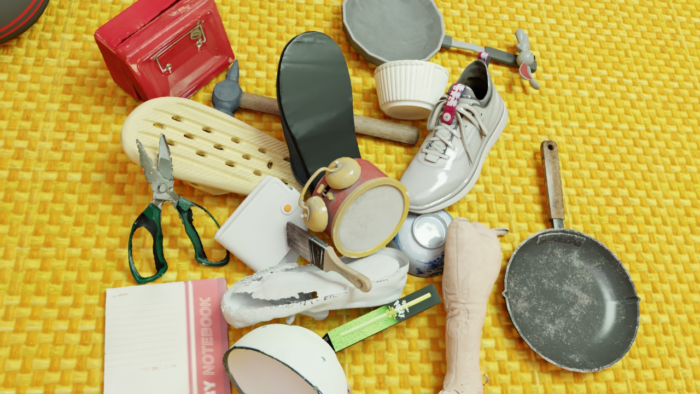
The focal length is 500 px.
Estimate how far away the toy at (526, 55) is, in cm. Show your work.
Opposite edges: (520, 28), (534, 88)
True span across the view ≈ 10.5 cm
Apparent span = √((534 - 520)² + (88 - 28)²) = 62 px
Distance = focal length × true span / apparent span = 500 × 10.5 / 62 = 84.7 cm
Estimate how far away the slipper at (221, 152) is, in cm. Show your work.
Opposite edges: (127, 116), (301, 189)
True span across the view ≈ 26.4 cm
Apparent span = √((301 - 127)² + (189 - 116)²) = 189 px
Distance = focal length × true span / apparent span = 500 × 26.4 / 189 = 69.8 cm
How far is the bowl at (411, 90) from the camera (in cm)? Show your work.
Opposite edges: (374, 77), (448, 77)
True span across the view ≈ 11.5 cm
Apparent span = 448 - 374 = 74 px
Distance = focal length × true span / apparent span = 500 × 11.5 / 74 = 77.7 cm
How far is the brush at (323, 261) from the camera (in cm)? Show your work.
Opposite edges: (286, 232), (371, 287)
True span across the view ≈ 12.6 cm
Apparent span = √((371 - 286)² + (287 - 232)²) = 101 px
Distance = focal length × true span / apparent span = 500 × 12.6 / 101 = 62.4 cm
